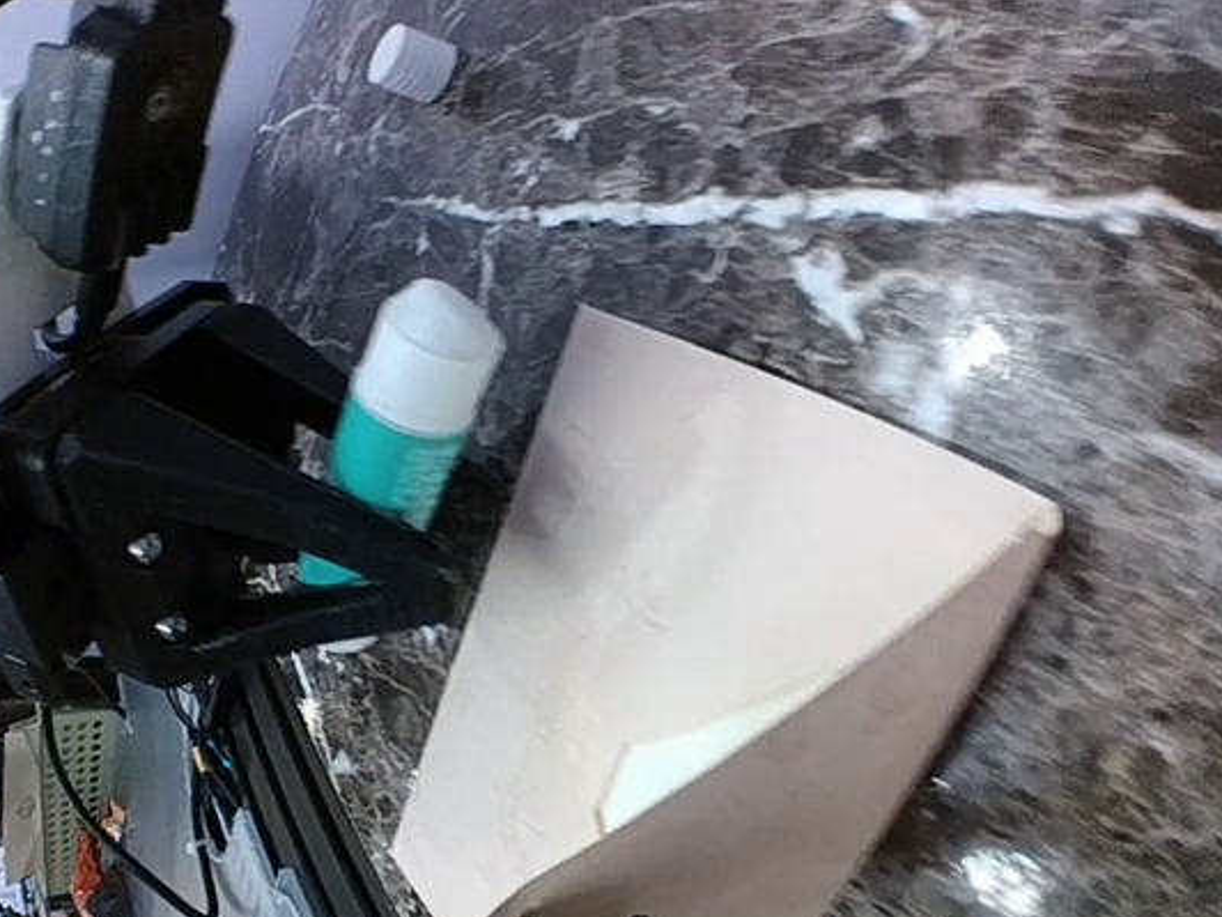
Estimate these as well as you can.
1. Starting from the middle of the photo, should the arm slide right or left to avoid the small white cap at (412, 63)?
right
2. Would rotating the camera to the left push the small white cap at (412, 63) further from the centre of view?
no
